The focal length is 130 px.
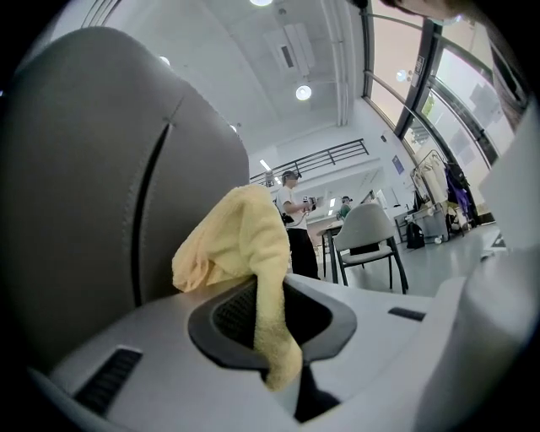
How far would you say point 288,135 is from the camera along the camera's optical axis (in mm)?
5539

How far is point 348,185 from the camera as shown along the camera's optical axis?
4770mm

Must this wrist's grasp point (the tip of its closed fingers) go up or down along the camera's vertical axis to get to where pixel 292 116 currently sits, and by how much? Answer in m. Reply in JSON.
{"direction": "up", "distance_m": 4.711}

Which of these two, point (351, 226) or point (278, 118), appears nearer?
point (351, 226)

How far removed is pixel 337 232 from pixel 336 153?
4.59 m

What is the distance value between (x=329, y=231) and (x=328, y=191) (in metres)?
4.51

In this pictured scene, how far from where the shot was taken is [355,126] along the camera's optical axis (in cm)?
411.5

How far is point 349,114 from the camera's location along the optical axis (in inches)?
159.48

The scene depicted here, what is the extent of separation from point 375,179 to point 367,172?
3.254 feet

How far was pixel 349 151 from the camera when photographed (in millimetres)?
4243

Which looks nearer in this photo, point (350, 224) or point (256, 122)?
point (350, 224)

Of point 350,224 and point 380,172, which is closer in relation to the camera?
point 350,224

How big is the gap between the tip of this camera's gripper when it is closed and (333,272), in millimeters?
1172

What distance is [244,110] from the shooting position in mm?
4668

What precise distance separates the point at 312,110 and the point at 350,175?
12.450 ft

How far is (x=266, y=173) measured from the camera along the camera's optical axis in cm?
560.2

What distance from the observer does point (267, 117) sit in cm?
516.9

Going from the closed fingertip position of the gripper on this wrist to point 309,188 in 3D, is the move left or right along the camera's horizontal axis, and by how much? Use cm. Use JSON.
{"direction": "right", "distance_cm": 149.6}

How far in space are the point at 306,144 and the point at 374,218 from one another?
5500mm

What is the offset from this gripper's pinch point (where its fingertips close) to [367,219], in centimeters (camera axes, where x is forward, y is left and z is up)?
(69.9, -73.1, 0.2)

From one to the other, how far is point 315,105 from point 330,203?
16.779 feet

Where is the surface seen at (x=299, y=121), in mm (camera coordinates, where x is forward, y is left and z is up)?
(5228, -1476, 4389)

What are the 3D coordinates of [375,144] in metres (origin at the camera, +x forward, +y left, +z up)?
(3.300, -3.708, 2.353)

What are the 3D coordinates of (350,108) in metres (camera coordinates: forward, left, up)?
(3.765, -3.349, 4.257)

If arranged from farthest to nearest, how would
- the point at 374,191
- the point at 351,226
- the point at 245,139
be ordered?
the point at 245,139
the point at 374,191
the point at 351,226

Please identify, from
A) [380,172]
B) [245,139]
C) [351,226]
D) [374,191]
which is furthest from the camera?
[245,139]

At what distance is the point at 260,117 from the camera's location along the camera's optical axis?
5.11 m
